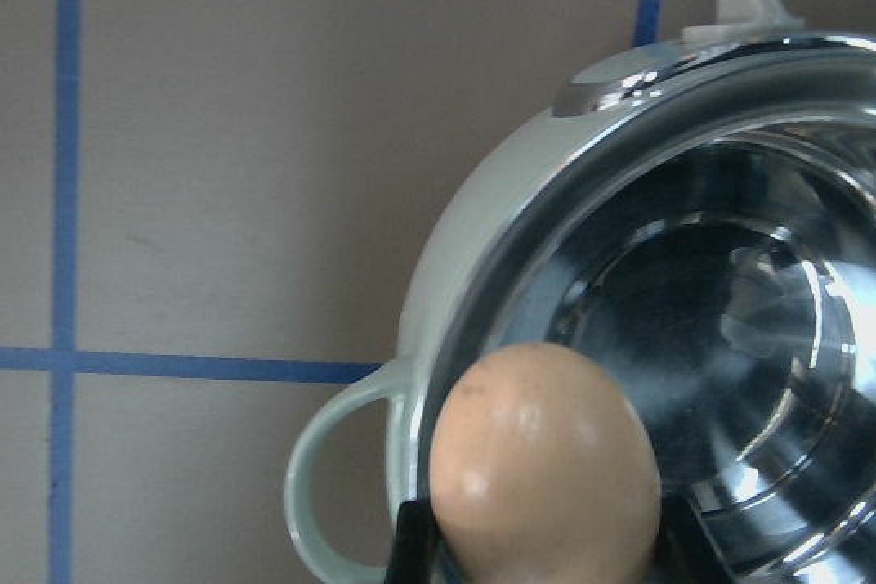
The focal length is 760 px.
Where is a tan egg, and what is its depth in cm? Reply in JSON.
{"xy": [543, 473], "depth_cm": 13.3}
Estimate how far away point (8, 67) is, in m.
0.312
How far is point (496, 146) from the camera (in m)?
0.333
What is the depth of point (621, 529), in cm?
13.5
